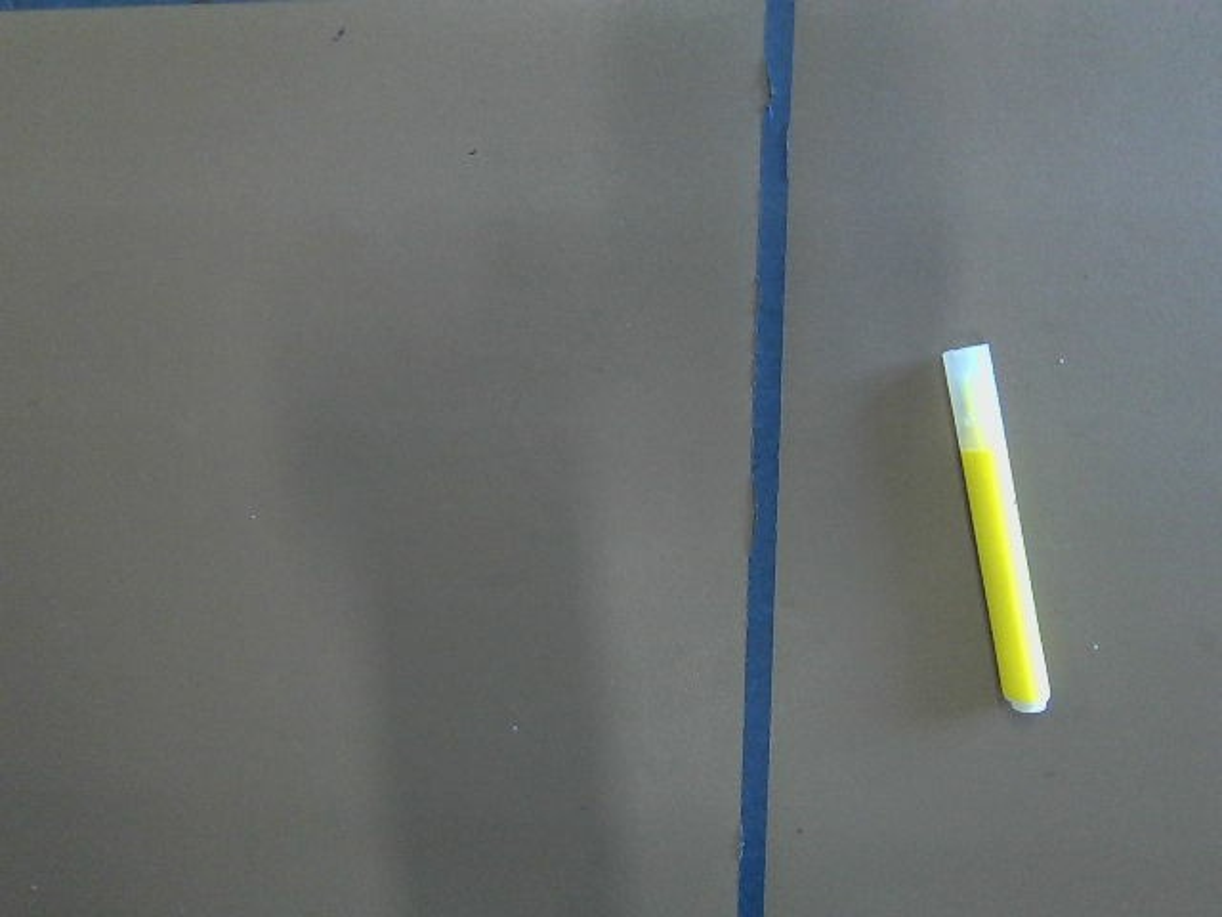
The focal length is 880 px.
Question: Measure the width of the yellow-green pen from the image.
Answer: 16 mm

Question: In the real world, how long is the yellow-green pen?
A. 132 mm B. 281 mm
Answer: A

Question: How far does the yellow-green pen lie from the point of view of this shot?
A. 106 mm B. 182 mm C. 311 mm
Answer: C

